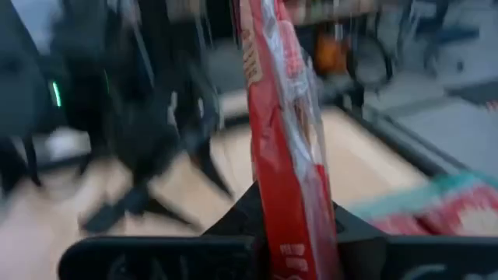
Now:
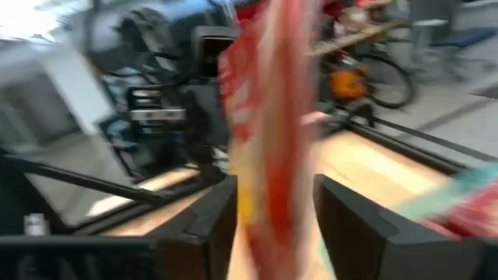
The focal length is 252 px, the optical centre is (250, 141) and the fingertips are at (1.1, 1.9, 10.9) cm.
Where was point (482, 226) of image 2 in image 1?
[451, 226]
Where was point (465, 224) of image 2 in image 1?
[437, 223]
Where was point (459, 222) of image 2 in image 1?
[432, 221]
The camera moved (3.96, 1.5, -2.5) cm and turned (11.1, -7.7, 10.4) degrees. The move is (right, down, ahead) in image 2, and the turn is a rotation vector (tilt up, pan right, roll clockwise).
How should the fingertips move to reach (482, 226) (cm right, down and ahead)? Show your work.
Same point in image 1: (451, 226)
Lens distortion: small
Corrected for the turn = (451, 226) rotated by (-11.1, 7.7, -10.4) degrees = (555, 250)
Shift in x = 555 - 482 = 73 px
Pixels from centre = 555 - 250 = 305 px
Depth = (focal length × move right - pixels from centre × move ahead) / shift = (252 × 3.96 - 305 × (-2.5)) / 73 = (997.92 - (-762.5)) / 73 = 1760.42 / 73 = 24.1 cm
Right of the camera ≈ 22.5 cm
Down from the camera ≈ 8.3 cm
From the fingertips = (right, down, depth) - fingertips = (22.5, 8.3, 24.1) - (1.1, 1.9, 10.9) = (21.4, 6.4, 13.2) cm
Is that point where the fingertips would close? no
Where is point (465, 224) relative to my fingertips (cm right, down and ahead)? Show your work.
Same point in image 1: (437, 223)
Lens distortion: small
Corrected for the turn = (437, 223) rotated by (-11.1, 7.7, -10.4) degrees = (535, 249)
Shift in x = 535 - 465 = 70 px
Pixels from centre = 535 - 250 = 285 px
Depth = (focal length × move right - pixels from centre × move ahead) / shift = (252 × 3.96 - 285 × (-2.5)) / 70 = (997.92 - (-712.5)) / 70 = 1710.42 / 70 = 24.4 cm
Right of the camera ≈ 21.2 cm
Down from the camera ≈ 8.2 cm
From the fingertips = (right, down, depth) - fingertips = (21.2, 8.2, 24.4) - (1.1, 1.9, 10.9) = (20.1, 6.3, 13.5) cm
Is that point where the fingertips would close? no
